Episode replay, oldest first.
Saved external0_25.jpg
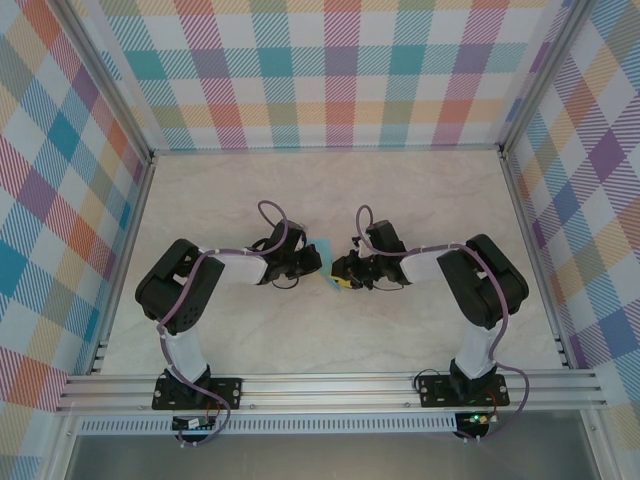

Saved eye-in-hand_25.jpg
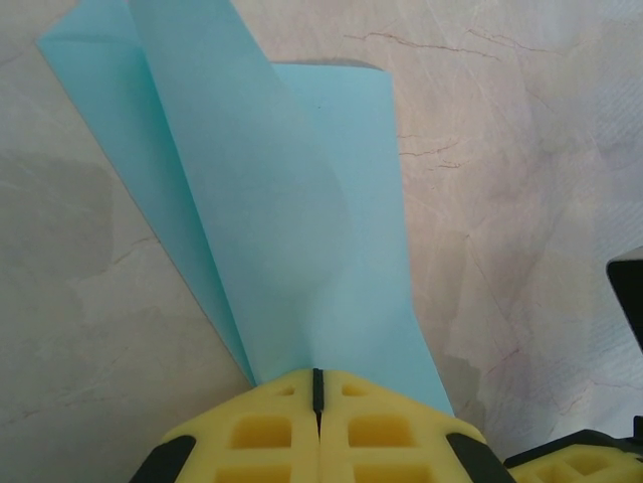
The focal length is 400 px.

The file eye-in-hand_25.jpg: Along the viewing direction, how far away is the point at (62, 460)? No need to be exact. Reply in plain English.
About 7 centimetres from the camera.
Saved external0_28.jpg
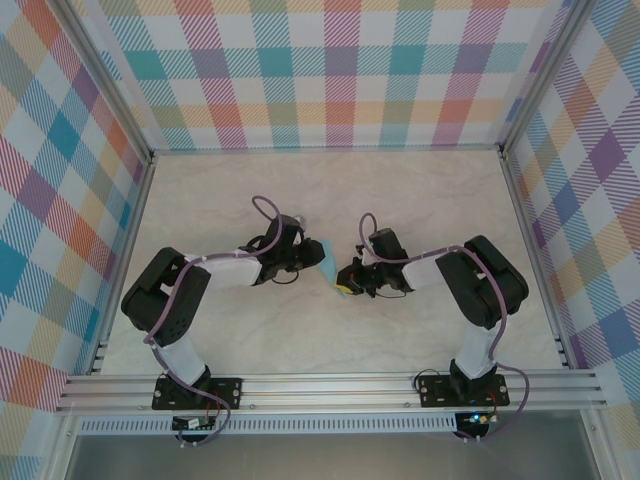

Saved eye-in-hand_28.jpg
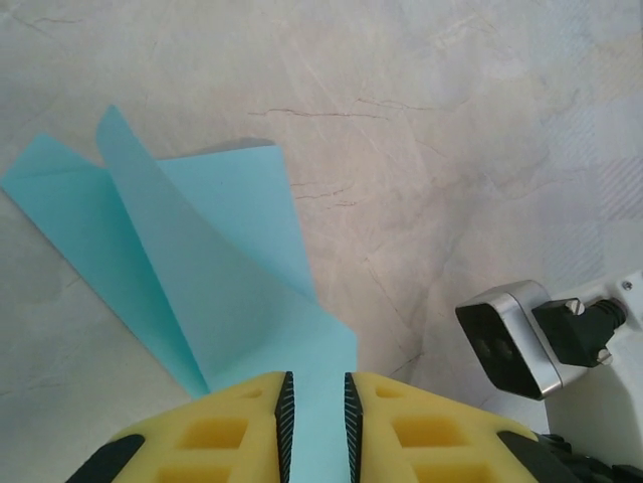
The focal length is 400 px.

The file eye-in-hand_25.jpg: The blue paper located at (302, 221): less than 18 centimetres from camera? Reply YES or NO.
YES
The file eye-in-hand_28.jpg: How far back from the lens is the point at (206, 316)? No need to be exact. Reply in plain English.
Approximately 12 centimetres.
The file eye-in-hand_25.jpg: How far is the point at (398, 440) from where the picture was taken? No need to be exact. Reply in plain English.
The depth is 7 centimetres.
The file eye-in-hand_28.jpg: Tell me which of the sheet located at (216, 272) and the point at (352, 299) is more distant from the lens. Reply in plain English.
The point at (352, 299), I'd say.
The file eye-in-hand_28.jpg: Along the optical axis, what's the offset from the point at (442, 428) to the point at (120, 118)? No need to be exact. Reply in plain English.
Estimated 4 centimetres.
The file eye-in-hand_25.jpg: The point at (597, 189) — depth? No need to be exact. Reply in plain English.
I'd estimate 20 centimetres.
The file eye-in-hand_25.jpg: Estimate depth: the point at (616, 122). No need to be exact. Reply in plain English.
About 21 centimetres from the camera.
